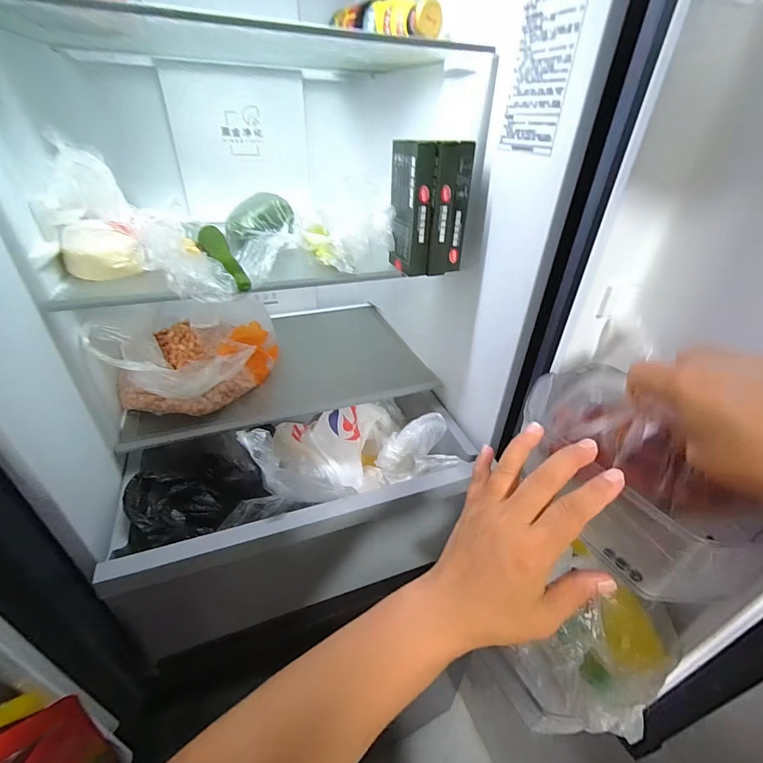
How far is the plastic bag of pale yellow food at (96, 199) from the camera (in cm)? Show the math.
Endpoints: (51, 134), (133, 276)
True size ≈ 19.4 cm
Apparent size = √((133 − 51)² + (276 − 134)²) = 164 px
Focal length ≈ 380 px
Distance from the camera = focal length × true size ÷ apparent size = 380 × 19.4 ÷ 164 = 45.0 cm
